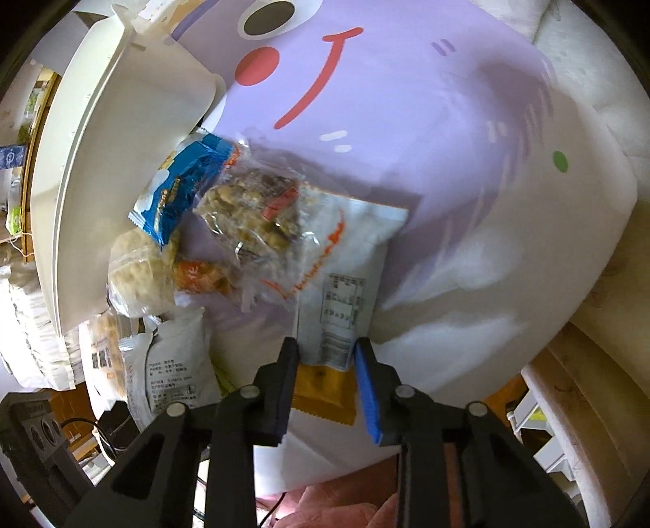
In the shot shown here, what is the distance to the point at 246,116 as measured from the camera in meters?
0.13

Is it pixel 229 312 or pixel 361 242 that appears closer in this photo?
pixel 361 242

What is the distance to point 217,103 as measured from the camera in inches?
4.78

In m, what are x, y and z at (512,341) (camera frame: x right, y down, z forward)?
(0.113, 0.038, 0.117)

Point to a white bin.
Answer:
(106, 171)

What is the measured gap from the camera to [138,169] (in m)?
0.12

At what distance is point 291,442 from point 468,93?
0.946 ft

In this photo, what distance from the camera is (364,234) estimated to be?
0.334ft

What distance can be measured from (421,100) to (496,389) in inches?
7.19

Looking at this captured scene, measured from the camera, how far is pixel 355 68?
0.338ft

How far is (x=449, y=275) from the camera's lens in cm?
12.0

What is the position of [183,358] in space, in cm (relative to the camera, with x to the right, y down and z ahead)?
(-8.5, 4.7, 12.5)

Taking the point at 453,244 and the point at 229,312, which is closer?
the point at 453,244

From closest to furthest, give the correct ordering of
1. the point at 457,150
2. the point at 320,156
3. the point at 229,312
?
the point at 457,150 → the point at 320,156 → the point at 229,312

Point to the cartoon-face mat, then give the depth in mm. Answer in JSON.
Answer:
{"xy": [406, 122], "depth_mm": 106}

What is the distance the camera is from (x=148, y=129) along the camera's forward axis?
9.6 centimetres

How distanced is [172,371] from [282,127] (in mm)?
156

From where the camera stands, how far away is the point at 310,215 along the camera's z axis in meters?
0.10

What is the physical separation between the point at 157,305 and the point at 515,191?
235mm
